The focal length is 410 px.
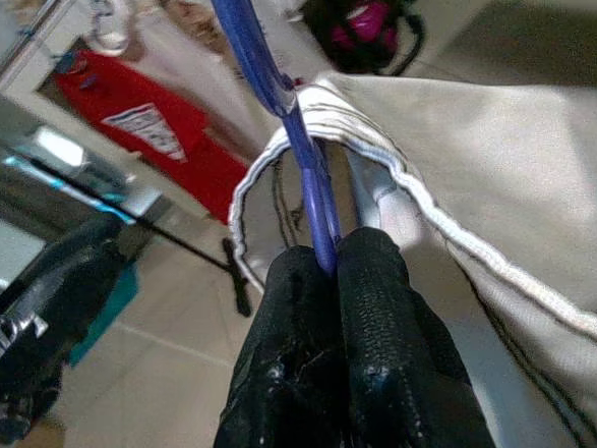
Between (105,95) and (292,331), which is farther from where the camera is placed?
(105,95)

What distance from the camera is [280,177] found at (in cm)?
12.5

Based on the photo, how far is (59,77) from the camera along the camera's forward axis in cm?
92.5

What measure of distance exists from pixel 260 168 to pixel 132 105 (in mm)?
915

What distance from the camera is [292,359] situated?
62 mm

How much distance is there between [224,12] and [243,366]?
0.178 feet

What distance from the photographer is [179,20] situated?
812 millimetres

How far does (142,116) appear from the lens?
3.087ft

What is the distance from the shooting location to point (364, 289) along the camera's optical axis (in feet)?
0.225

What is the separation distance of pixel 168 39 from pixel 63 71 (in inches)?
10.81

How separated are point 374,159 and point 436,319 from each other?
52 mm

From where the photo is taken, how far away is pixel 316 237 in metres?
0.086

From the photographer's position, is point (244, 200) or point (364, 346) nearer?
point (364, 346)

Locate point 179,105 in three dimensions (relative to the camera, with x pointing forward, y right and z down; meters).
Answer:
(0.927, -0.268, -0.267)

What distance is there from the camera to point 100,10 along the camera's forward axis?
32.47 inches

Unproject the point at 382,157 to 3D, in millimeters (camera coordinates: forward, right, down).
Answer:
(104, 21, -17)

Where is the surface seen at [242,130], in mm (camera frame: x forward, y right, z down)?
(1019, -139, -231)

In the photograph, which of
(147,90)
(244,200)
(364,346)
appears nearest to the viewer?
(364,346)

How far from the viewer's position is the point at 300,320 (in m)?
0.068

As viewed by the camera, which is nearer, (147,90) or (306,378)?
(306,378)

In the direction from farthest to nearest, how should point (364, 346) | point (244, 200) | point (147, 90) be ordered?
1. point (147, 90)
2. point (244, 200)
3. point (364, 346)

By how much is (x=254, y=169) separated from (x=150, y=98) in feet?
2.911

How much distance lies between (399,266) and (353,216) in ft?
0.177
